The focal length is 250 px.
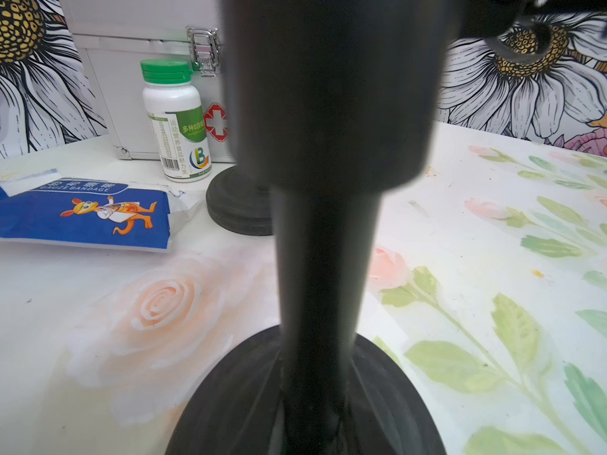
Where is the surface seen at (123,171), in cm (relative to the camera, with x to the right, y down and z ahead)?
(-21.0, -6.2, 30.8)

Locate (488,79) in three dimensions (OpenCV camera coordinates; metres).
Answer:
(0.382, -0.286, 0.501)

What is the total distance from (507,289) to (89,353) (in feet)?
0.903

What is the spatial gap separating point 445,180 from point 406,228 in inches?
5.08

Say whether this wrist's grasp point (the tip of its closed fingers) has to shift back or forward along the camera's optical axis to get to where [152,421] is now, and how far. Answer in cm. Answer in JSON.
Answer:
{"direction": "forward", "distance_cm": 2.8}

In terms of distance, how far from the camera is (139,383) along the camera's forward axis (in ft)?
0.448

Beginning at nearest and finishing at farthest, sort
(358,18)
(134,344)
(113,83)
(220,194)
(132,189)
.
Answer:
(358,18) < (134,344) < (132,189) < (220,194) < (113,83)

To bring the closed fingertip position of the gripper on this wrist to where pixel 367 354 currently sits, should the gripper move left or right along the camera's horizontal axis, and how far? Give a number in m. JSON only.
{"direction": "right", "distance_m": 0.031}

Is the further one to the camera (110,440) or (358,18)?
(110,440)

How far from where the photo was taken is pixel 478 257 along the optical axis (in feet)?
0.695

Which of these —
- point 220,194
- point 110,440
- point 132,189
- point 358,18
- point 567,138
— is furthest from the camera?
point 567,138

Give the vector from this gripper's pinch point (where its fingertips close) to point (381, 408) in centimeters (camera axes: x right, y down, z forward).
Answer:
(3.2, 3.0, 2.2)

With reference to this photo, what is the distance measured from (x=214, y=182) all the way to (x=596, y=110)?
66.0 cm

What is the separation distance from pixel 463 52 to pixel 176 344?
0.674 m

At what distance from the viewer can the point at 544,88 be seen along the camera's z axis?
0.458 metres

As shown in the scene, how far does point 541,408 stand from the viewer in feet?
0.421

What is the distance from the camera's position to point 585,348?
6.03 inches

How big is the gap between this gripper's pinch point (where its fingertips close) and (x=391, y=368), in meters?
0.065

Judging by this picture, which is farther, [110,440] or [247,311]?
[247,311]

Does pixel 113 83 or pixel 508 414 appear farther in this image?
pixel 113 83

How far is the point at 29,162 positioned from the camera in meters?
0.317

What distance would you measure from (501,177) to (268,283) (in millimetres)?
345

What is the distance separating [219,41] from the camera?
253 mm

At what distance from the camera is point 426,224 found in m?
0.246

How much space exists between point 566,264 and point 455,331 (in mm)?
140

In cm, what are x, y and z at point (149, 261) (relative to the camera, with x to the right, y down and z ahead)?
(-11.6, 2.4, 20.0)

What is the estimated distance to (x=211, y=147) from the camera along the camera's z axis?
1.037 ft
